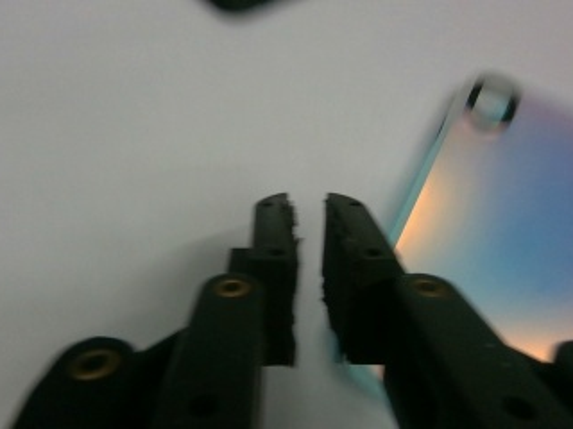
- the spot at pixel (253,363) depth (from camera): 5.5 cm.
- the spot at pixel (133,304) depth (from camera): 13.4 cm.
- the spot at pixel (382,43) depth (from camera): 24.5 cm.
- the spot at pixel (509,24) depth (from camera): 27.6 cm.
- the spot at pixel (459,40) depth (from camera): 25.7 cm.
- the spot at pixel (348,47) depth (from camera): 23.9 cm.
